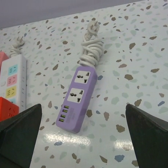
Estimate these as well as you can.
lateral correction for the plug at (92, 25)	right by 2.0 centimeters
the plug at (92, 25) offset from the fingertips along pointing direction	29.1 centimeters
